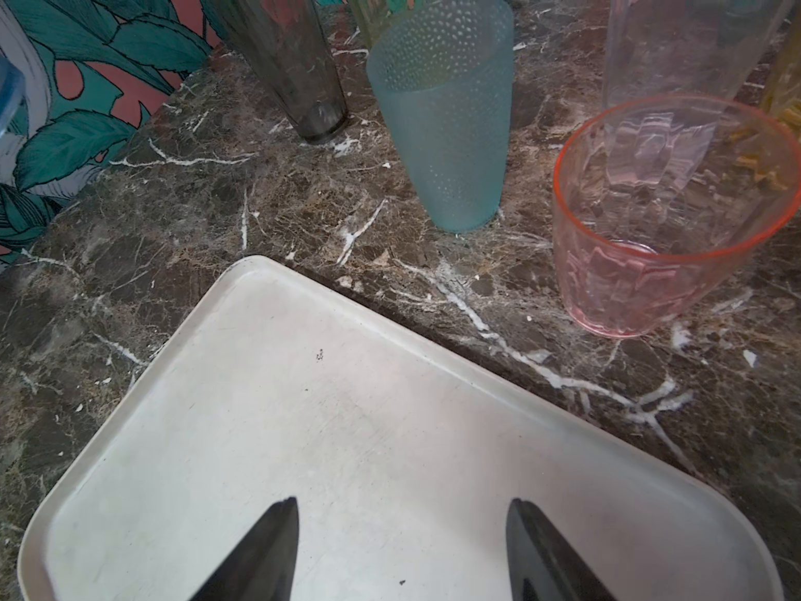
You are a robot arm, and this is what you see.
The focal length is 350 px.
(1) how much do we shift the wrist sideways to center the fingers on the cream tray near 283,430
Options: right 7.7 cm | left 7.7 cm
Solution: left 7.7 cm
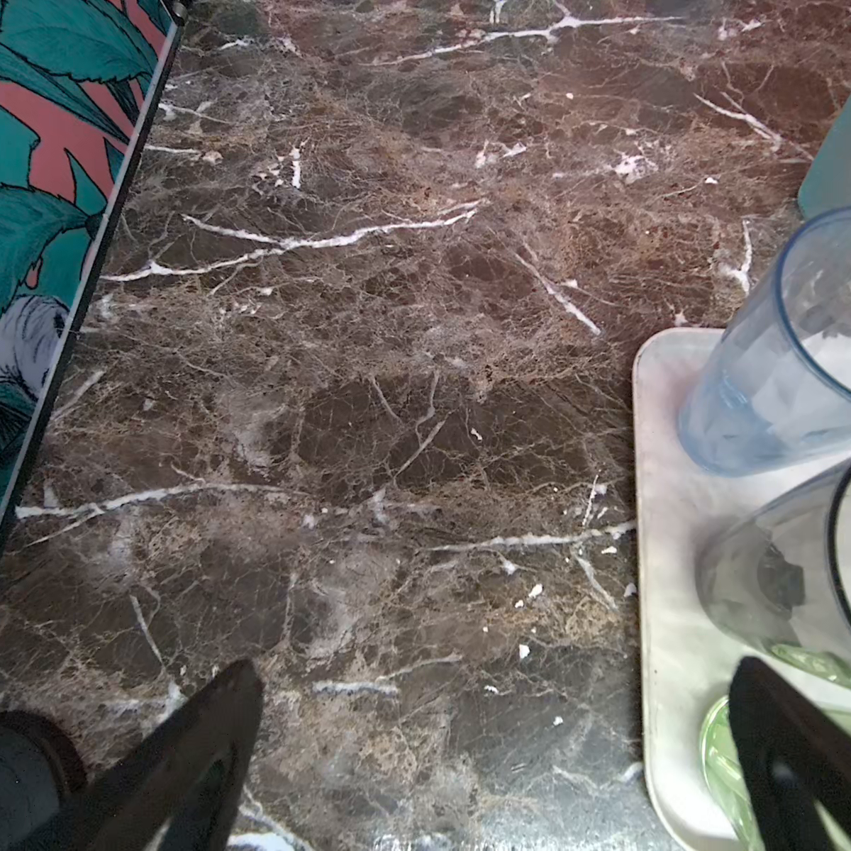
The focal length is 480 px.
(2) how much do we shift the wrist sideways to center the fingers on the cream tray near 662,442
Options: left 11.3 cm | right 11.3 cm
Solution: right 11.3 cm
